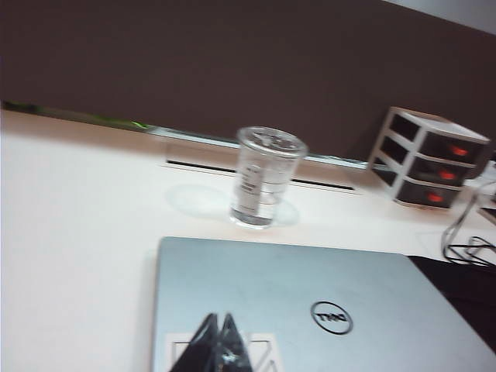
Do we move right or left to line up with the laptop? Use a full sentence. Measured against the claw, the laptop lies right.
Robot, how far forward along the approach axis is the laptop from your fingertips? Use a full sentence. The forward distance from the fingertips along the gripper's axis to the laptop is 7.1 in.
